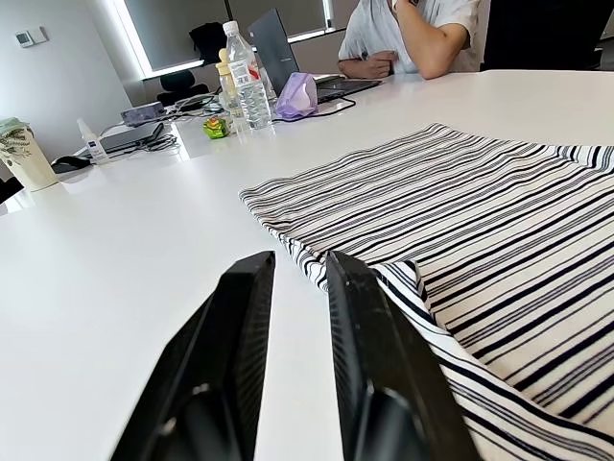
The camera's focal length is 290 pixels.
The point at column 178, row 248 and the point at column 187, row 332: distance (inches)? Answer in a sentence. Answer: The distance from the point at column 178, row 248 to the point at column 187, row 332 is 10.8 inches.
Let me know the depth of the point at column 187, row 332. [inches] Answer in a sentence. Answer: The z-distance from the camera to the point at column 187, row 332 is 2.5 inches.
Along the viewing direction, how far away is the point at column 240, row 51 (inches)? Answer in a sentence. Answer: The camera's distance to the point at column 240, row 51 comes out to 25.7 inches.
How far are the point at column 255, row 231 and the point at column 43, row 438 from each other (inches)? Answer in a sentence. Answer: Going straight from the point at column 255, row 231 to the point at column 43, row 438 covers 8.4 inches.
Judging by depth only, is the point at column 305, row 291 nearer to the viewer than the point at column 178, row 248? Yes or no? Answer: yes
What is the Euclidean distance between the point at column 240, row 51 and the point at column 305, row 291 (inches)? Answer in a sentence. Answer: In the real scene, the point at column 240, row 51 and the point at column 305, row 291 are separated by 25.9 inches, point to point.
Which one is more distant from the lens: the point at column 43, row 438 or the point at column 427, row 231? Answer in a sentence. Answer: Of the point at column 43, row 438 and the point at column 427, row 231, the one sitting further away is the point at column 427, row 231.
